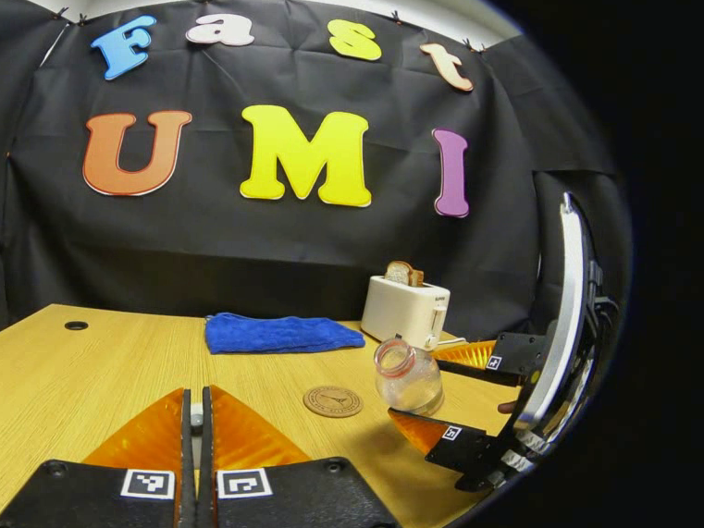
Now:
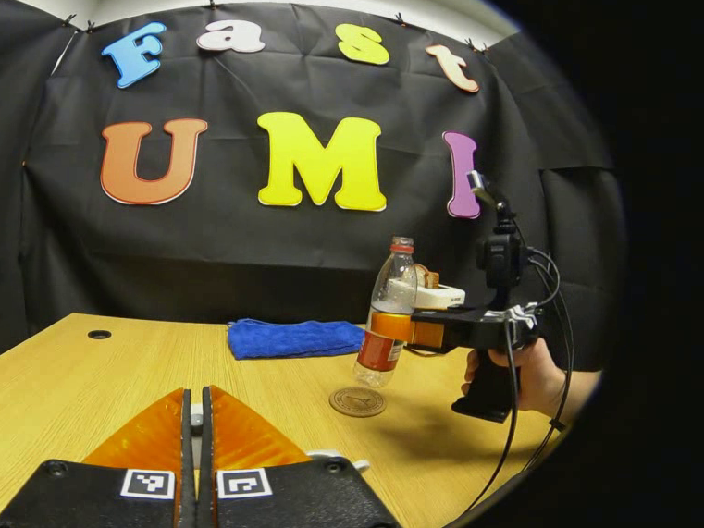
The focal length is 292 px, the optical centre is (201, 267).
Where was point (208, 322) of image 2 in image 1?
[186, 315]
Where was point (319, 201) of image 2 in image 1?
[302, 195]
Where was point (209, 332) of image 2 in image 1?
[186, 325]
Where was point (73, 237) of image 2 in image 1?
[54, 228]
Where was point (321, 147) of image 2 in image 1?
[306, 141]
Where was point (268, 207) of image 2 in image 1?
[250, 200]
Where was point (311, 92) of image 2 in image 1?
[298, 86]
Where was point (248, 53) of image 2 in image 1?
[237, 46]
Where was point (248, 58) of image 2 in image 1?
[236, 51]
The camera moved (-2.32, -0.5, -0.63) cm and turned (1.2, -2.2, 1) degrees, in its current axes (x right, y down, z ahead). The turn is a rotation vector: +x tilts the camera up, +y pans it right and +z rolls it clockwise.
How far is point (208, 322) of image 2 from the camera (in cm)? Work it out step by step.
Same point in image 1: (186, 315)
Lens distortion: too large to triangulate
Depth ≈ 70.8 cm
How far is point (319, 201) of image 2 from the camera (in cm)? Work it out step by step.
Same point in image 1: (302, 195)
Lens distortion: too large to triangulate
Depth ≈ 65.2 cm
